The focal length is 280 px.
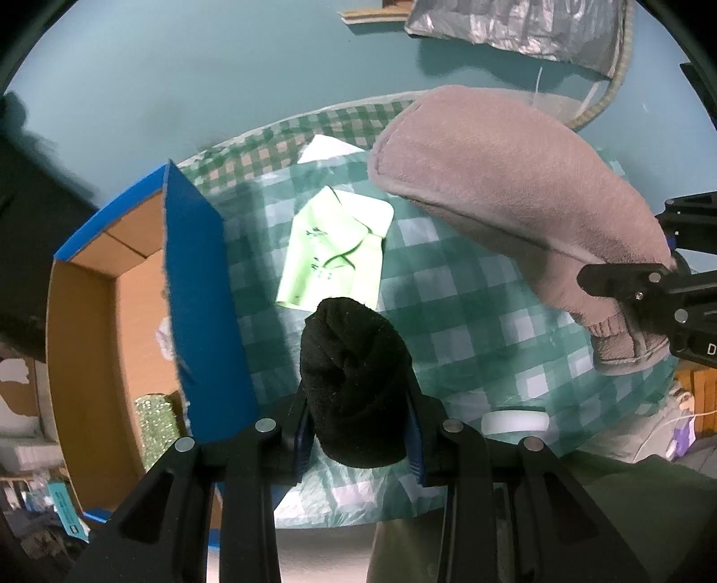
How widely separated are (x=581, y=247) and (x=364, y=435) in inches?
4.89

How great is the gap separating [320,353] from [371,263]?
0.555 ft

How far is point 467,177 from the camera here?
110 millimetres

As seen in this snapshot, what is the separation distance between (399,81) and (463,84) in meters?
0.243

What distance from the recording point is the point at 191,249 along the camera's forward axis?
0.195m

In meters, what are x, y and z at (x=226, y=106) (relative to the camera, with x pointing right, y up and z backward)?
(-0.374, 0.563, -0.575)

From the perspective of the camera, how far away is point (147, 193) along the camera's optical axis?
0.195 m

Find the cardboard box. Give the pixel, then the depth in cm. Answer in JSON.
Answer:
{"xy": [201, 278], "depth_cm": 20.3}

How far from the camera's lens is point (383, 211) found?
275mm

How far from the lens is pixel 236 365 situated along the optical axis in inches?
8.62

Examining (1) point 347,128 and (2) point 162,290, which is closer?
(2) point 162,290

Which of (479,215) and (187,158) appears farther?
(187,158)

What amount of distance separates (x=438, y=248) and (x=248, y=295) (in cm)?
19.6

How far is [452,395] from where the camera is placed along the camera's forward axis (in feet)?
0.741

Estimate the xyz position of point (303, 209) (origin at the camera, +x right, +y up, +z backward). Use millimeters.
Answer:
(-55, 95, -268)

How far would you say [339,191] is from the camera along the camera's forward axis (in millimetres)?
286

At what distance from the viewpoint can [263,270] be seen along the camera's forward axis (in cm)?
26.7

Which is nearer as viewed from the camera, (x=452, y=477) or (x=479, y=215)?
(x=452, y=477)
